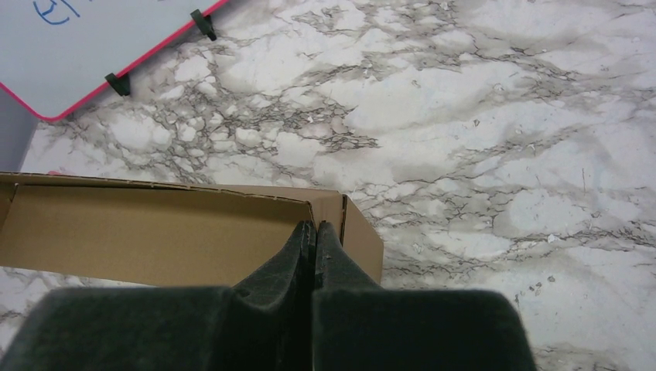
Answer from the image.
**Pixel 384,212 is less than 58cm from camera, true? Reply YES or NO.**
YES

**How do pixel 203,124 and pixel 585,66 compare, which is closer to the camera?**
Pixel 585,66 is the nearer one.

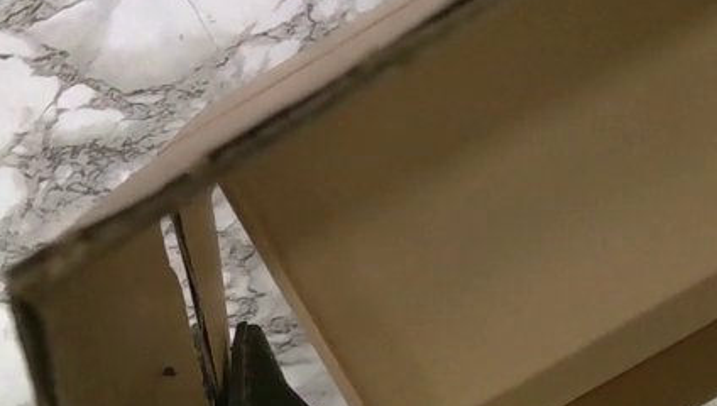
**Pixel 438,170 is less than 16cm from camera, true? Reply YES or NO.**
NO

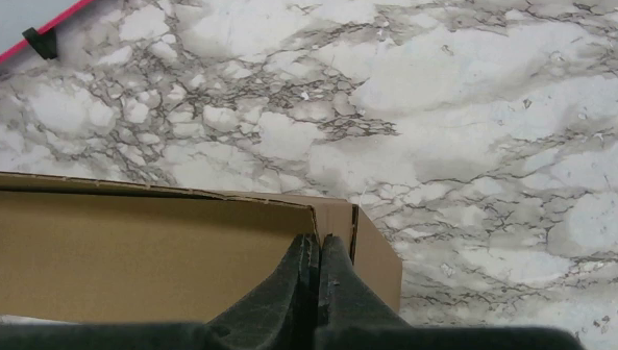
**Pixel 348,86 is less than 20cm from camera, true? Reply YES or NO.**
NO

